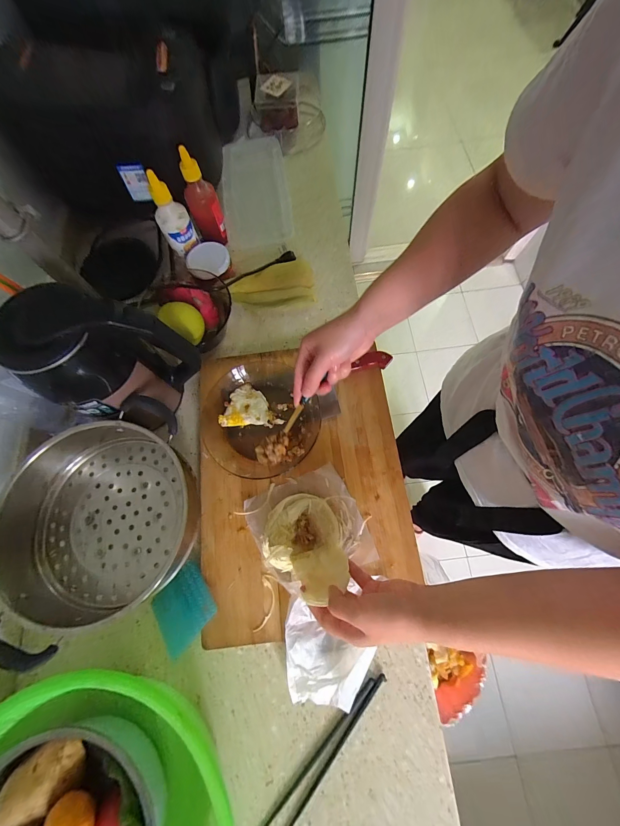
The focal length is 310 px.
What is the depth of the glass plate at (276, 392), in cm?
51.2
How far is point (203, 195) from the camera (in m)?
0.57
